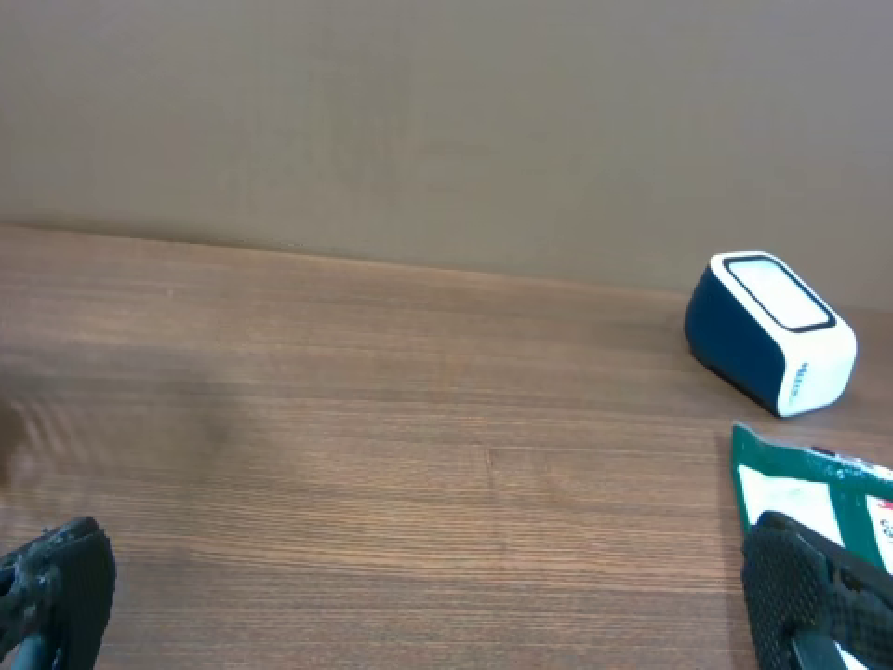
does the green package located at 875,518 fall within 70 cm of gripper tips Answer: yes
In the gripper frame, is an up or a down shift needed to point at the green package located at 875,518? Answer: down
